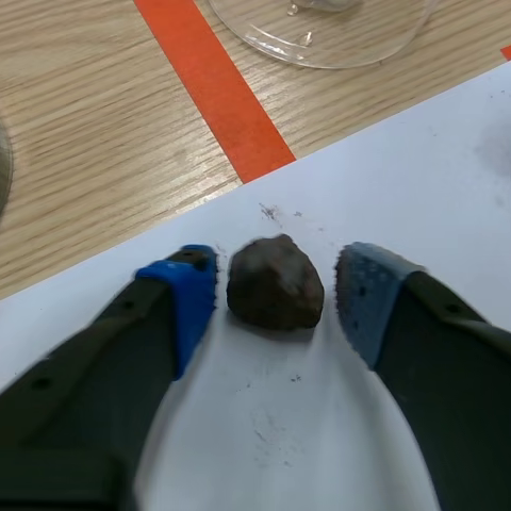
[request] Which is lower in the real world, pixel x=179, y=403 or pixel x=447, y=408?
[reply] pixel x=179, y=403
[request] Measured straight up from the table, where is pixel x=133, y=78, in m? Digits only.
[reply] 0.000
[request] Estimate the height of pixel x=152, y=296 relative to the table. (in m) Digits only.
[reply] 0.022
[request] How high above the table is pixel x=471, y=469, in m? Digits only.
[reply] 0.031
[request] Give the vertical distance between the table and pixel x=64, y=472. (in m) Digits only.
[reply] 0.062
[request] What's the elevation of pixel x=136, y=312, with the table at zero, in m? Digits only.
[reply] 0.026
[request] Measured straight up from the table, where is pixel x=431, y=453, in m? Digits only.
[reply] 0.016
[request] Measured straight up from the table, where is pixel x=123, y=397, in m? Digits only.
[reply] 0.025
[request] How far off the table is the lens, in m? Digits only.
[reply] 0.118
